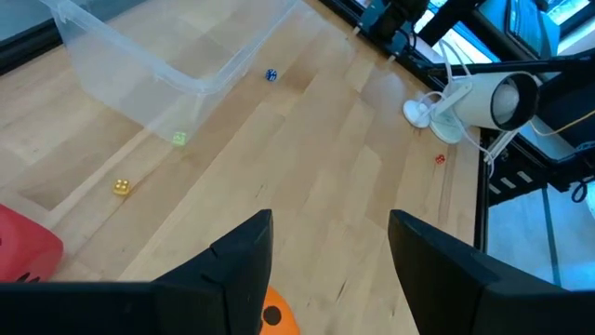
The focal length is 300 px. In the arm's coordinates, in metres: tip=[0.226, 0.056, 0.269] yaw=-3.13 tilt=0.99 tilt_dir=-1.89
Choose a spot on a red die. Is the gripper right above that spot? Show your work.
Red die: pixel (20, 250)
Going straight down, the gripper lands at: (196, 313)
Gap right in the image ~ -0.146 m
Gap up in the image ~ 0.026 m
Image right, in the arm's axes = (cos(yaw), sin(yaw)) = (cos(-3.13), sin(-3.13)) = (-1.000, -0.012)
Image up, in the arm's axes = (-sin(yaw), cos(yaw)) = (0.012, -1.000)
Move = gap right * image right + gap up * image up = -0.146 * (-1.000, -0.012) + 0.026 * (0.012, -1.000) = (0.146, -0.024) m
New position = tip + move = (0.226, 0.056) + (0.146, -0.024) = (0.372, 0.032) m
Length of the move = sqrt(0.146**2 + (-0.024)**2) = 0.148 m
Lined up (within 0.02 m)? 0.148 >= 0.02, so no
